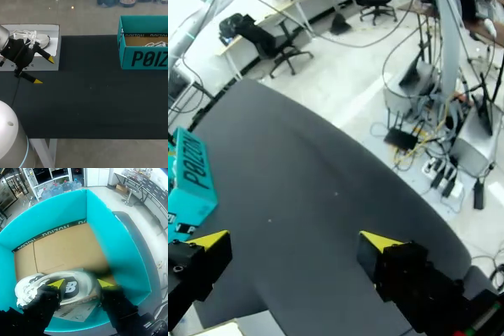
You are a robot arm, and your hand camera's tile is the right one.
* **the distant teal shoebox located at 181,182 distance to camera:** 350 mm
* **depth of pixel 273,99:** 593 mm
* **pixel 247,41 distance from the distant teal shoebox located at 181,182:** 3186 mm
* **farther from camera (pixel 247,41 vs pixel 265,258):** pixel 247,41
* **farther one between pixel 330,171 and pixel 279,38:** pixel 279,38
